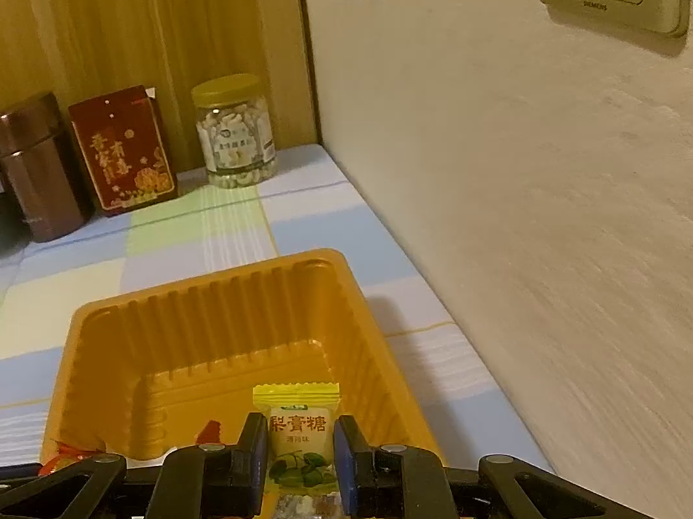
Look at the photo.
Q1. What should the robot do to move the yellow candy packet @ (299, 410) to where the yellow-lidded jar @ (234, 129) is? Give the distances along the camera's left/right, up/down and forward/back. Measure in centimeters.
A1. left by 8.3 centimetres, then up by 26.2 centimetres, then forward by 44.6 centimetres

Q2. Determine if the brown canister @ (29, 141) sits right or left of the yellow candy packet @ (299, 410) in the picture.
A2. left

Q3. Looking at the gripper camera image, is the yellow-lidded jar @ (234, 129) narrower than 20 centimetres?
A3. yes

Q4. The brown canister @ (29, 141) is the goal; which way does the yellow candy packet @ (299, 410) move relative to the camera: farther or closer?
A4. farther

Q5. in the photo, does the yellow candy packet @ (299, 410) have to go down or up to get to the brown canister @ (29, 141)?
A5. up

